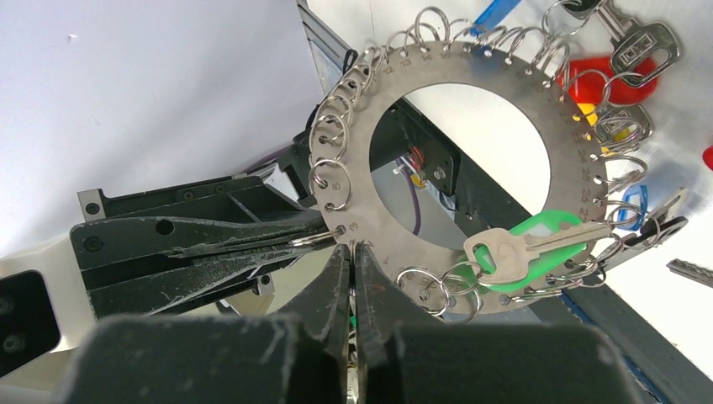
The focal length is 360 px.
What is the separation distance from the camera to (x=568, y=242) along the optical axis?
144 millimetres

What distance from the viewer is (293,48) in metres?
0.63

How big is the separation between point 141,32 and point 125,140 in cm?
18.1

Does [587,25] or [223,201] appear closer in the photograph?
[587,25]

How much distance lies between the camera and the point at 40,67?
0.47 meters

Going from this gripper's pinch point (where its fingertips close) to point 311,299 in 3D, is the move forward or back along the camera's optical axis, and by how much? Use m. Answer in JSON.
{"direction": "back", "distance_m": 0.062}

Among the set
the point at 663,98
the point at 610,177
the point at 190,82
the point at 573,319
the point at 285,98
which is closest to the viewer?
the point at 663,98

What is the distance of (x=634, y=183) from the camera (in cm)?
19.0

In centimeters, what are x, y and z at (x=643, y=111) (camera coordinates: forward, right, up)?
(16.7, 13.3, 4.4)

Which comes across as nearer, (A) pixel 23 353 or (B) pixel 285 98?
(A) pixel 23 353

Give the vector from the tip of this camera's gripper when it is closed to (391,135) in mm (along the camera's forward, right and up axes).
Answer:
(273, 41, 99)

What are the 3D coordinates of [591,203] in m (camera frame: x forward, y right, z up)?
(0.162, 0.105, 0.001)

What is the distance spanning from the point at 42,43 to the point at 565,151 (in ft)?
1.97

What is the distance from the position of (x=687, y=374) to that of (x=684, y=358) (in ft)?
0.05

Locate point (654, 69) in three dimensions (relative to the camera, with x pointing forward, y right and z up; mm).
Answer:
(154, 128, 58)

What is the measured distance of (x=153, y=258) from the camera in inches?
7.03

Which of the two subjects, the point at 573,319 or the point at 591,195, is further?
the point at 573,319

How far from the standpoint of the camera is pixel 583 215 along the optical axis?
0.16 meters

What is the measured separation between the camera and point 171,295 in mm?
179

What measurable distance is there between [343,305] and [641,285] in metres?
0.23

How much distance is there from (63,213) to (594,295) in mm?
776

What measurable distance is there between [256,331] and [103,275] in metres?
0.18

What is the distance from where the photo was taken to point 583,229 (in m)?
0.14

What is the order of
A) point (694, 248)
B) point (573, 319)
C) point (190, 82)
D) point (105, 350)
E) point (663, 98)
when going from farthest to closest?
point (190, 82), point (573, 319), point (694, 248), point (663, 98), point (105, 350)

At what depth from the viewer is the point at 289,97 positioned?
0.69 meters

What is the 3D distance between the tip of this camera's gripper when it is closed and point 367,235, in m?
0.01

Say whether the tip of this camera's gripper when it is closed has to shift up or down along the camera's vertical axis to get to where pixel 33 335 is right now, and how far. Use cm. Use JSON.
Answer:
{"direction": "down", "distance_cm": 4.6}
